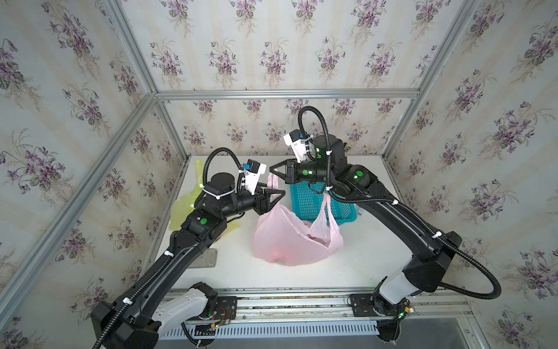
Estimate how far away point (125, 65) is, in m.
0.79
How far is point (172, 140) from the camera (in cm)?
111.2
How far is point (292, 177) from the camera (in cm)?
56.5
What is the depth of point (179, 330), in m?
0.70
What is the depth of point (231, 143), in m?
1.19
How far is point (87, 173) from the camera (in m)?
0.63
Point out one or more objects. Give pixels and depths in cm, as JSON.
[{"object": "aluminium base rail", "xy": [300, 306], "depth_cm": 75.6}]
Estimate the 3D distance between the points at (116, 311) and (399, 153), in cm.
129.9
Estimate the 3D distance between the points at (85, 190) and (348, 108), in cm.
106.1
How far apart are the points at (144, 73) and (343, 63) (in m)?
0.82
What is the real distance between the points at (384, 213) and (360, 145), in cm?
83.6
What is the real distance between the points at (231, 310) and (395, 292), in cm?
52.4
